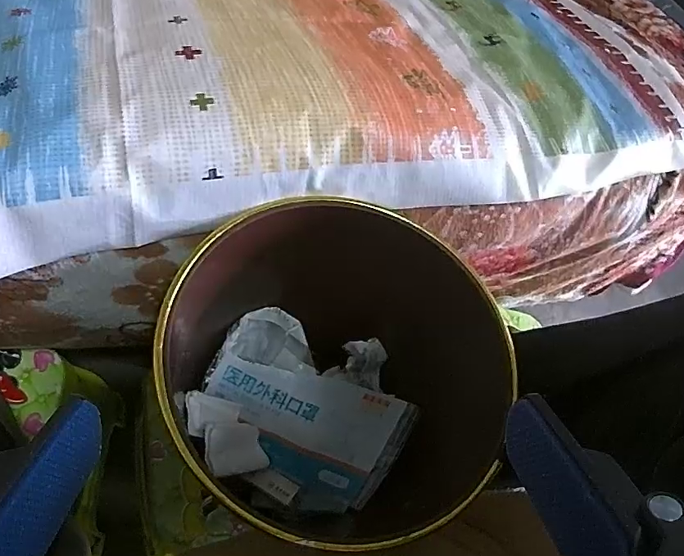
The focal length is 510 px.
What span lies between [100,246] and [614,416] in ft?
1.230

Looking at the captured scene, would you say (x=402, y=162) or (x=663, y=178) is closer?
(x=402, y=162)

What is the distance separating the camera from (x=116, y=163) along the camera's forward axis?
289mm

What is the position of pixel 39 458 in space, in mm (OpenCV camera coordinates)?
(-56, 34, 77)

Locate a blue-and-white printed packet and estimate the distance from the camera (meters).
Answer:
[312,426], 0.429 meters

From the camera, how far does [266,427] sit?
0.434m

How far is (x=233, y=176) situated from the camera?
325mm

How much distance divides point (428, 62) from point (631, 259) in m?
0.571

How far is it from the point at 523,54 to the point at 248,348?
43.5cm

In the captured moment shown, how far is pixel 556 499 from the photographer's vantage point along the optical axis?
86mm

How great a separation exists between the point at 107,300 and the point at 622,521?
371mm

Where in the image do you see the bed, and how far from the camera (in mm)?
[165,49], 338 mm

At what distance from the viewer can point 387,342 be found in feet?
1.559

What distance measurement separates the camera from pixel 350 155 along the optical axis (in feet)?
1.182

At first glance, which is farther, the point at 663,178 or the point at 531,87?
the point at 663,178

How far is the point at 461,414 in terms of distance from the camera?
14.86 inches

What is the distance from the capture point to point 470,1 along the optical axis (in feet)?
1.824

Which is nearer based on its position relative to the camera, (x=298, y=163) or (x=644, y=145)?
(x=298, y=163)

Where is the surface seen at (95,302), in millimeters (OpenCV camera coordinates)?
(-189, 20, 355)
